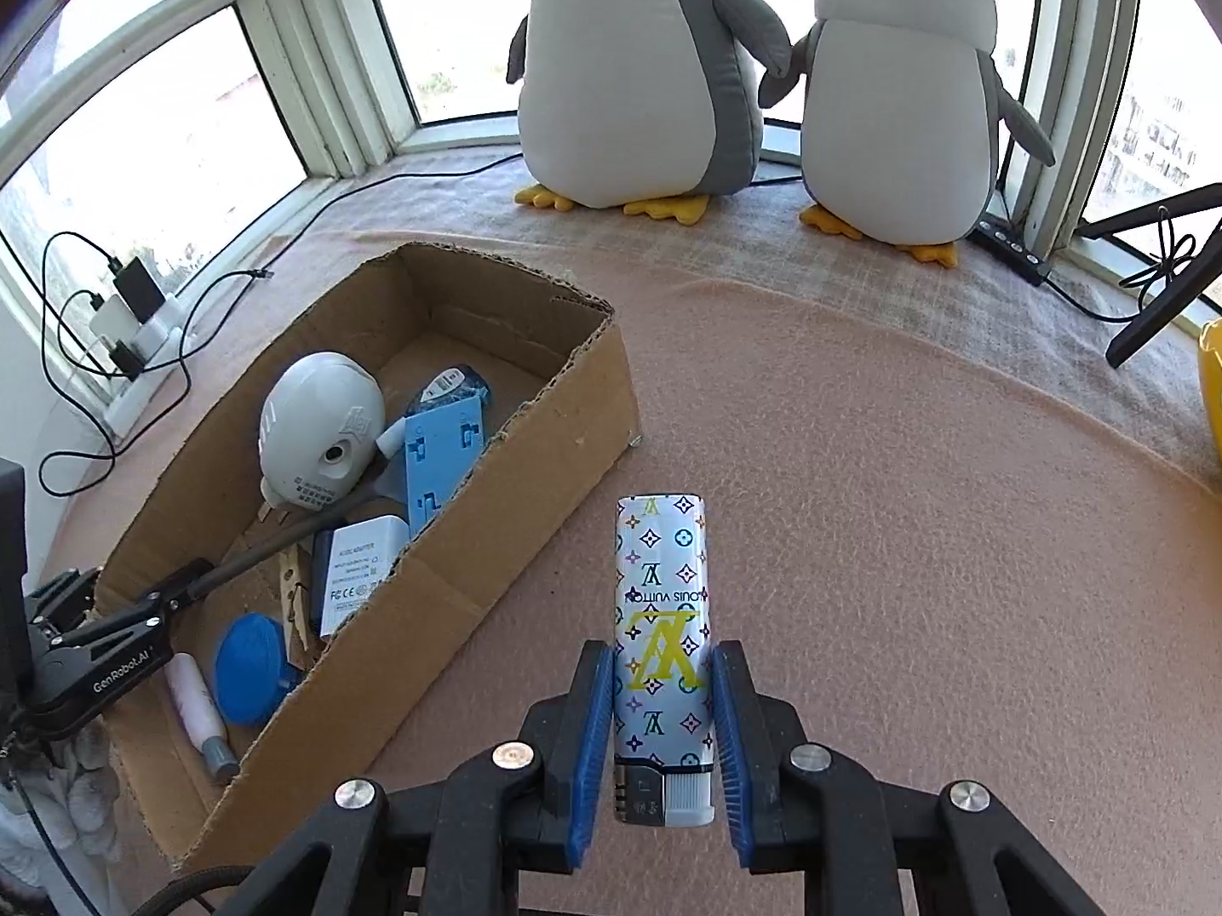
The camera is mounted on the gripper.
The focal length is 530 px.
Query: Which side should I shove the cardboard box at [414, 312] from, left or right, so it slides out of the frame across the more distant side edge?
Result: left
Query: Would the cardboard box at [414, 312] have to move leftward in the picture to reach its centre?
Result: no
